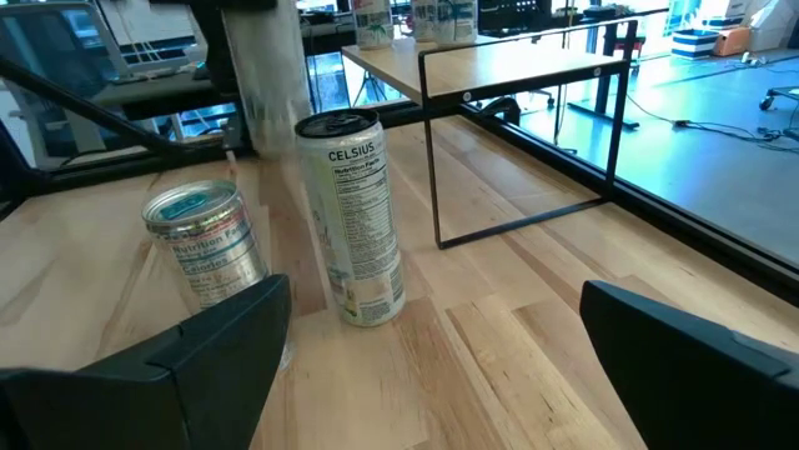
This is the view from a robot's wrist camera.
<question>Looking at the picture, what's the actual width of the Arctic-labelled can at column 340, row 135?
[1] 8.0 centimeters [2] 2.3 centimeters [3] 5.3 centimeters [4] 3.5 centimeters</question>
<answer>3</answer>
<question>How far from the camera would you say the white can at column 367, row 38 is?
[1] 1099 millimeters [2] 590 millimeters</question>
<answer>2</answer>
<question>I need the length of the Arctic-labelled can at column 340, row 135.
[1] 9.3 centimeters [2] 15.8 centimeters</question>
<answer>2</answer>
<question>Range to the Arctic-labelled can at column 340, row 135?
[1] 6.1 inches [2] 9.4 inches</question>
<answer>2</answer>
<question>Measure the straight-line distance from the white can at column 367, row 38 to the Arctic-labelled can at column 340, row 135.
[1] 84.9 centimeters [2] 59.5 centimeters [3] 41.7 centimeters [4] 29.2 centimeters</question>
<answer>3</answer>
